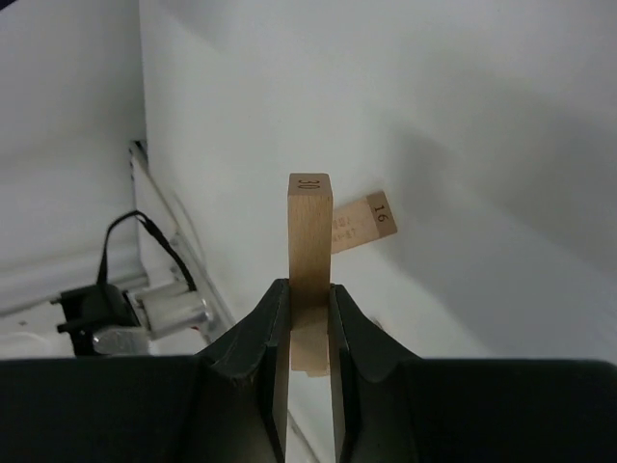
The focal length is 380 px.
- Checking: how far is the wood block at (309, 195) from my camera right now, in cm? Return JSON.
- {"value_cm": 11.9}
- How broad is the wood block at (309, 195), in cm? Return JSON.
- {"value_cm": 1.4}
